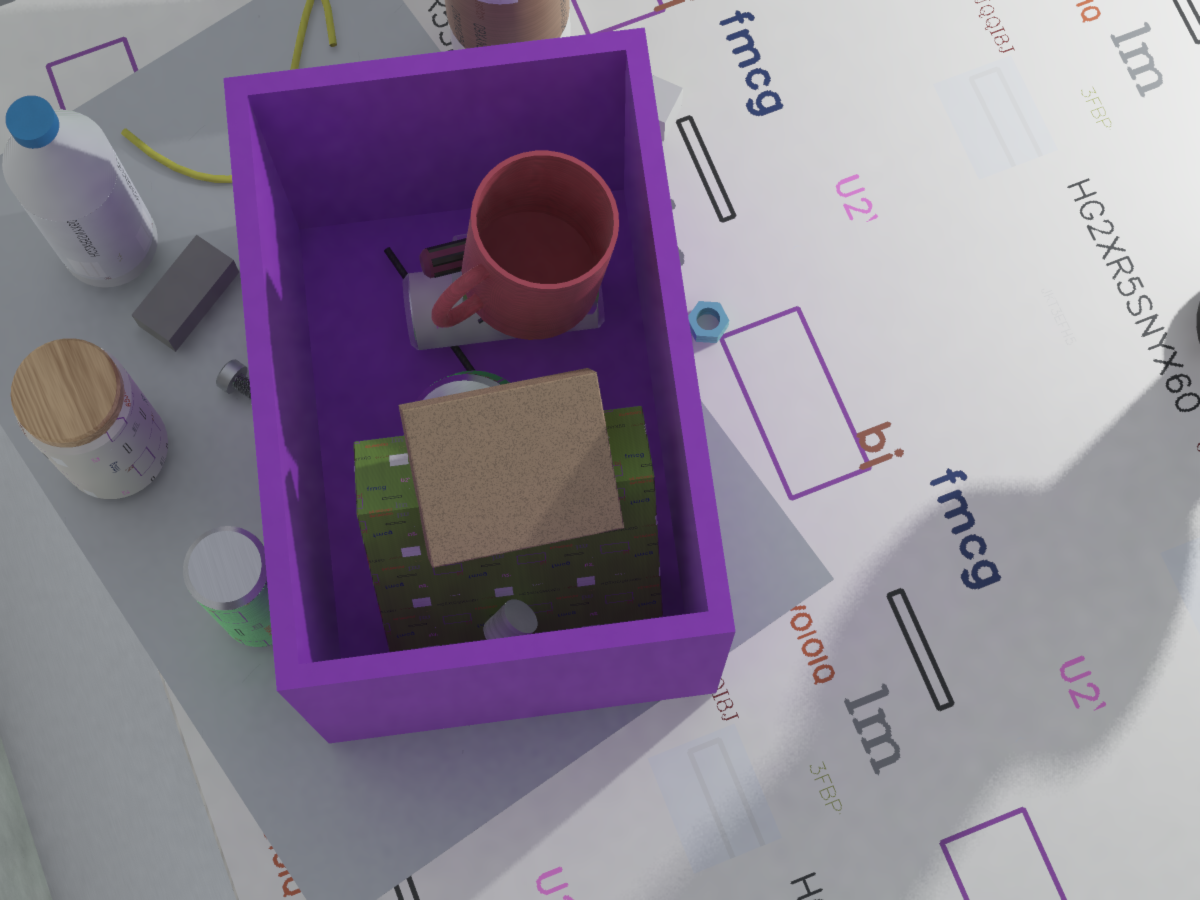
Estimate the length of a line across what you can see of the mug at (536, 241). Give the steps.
Real size ≈ 11.8 cm
Edge pixels: (503, 332), (569, 156)
Apparent size = √((569 − 503)² + (332 − 156)²) = 188 px
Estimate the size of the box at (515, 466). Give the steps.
Real size ≈ 11.7 cm
Edge pixels: (414, 486), (609, 448)
Apparent size = √((609 − 414)² + (486 − 448)²) = 199 px
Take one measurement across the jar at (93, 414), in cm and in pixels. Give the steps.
Real size ≈ 7.3 cm
Edge pixels: (48, 458), (131, 378)
Apparent size = √((131 − 48)² + (458 − 378)²) = 115 px
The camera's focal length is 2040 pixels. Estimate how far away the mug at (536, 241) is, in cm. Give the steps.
Distance = focal length × real size / apparent size = 2040 × 11.8 / 188 = 128.0 cm
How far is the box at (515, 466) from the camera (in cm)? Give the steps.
Distance = focal length × real size / apparent size = 2040 × 11.7 / 199 = 119.9 cm
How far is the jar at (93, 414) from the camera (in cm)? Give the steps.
Distance = focal length × real size / apparent size = 2040 × 7.3 / 115 = 129.5 cm
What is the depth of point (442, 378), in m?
1.422
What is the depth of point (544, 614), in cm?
130.8
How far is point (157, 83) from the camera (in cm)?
148.8
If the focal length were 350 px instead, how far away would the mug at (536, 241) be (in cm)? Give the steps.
Distance = focal length × real size / apparent size = 350 × 11.8 / 188 = 22.0 cm
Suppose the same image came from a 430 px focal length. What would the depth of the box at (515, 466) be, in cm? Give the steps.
Distance = focal length × real size / apparent size = 430 × 11.7 / 199 = 25.3 cm
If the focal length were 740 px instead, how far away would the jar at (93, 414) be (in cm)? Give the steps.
Distance = focal length × real size / apparent size = 740 × 7.3 / 115 = 47.0 cm
